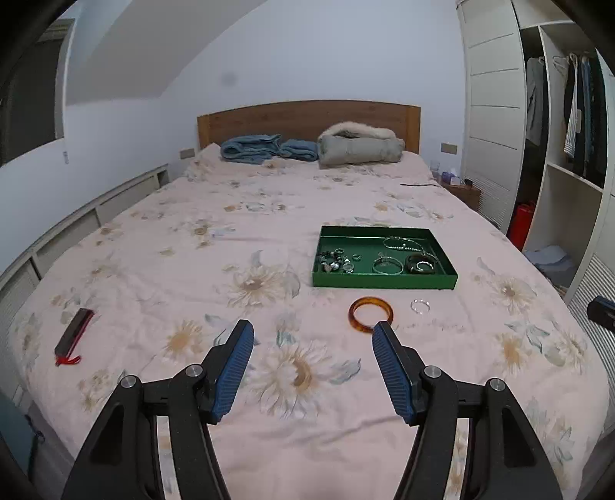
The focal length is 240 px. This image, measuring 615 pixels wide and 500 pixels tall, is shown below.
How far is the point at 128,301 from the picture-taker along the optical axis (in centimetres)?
41.6

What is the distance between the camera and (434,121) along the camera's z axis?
1.542 m

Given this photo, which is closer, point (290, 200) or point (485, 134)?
point (290, 200)

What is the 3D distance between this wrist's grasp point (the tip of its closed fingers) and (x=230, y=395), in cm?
6.5

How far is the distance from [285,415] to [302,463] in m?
0.068

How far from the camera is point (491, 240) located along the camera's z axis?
23.46 inches

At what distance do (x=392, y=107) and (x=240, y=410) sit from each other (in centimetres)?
201.1

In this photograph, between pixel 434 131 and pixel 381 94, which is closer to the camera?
pixel 381 94

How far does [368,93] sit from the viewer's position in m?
1.481

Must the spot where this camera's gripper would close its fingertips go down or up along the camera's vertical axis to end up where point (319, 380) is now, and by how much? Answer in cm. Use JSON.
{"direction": "down", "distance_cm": 12.4}

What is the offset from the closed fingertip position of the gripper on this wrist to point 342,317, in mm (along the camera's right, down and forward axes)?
(50, 60, 261)

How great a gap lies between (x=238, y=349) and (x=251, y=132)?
1.991m

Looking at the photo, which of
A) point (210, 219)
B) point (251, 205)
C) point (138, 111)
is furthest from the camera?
point (138, 111)

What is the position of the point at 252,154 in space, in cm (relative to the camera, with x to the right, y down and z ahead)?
(-41.3, -72.8, 146.1)

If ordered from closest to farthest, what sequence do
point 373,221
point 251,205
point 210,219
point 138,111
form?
point 373,221
point 210,219
point 251,205
point 138,111

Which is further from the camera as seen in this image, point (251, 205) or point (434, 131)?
point (434, 131)

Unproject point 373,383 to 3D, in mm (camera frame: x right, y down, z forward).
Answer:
(82, 164, 282)

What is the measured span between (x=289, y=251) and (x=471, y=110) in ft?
6.744

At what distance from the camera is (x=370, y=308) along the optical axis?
40.5 cm

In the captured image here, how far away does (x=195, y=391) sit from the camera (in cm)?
6.4

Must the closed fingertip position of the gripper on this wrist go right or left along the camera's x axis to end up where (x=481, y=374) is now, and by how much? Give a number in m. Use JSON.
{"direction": "right", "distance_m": 0.256}

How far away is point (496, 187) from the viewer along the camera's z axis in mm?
1288

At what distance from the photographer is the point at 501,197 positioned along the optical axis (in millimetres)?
1245

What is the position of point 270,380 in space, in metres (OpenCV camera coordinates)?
(-0.057, 0.160, 0.287)

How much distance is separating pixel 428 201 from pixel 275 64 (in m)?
1.626

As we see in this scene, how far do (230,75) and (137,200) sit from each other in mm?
1321

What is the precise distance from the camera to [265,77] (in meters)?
1.459
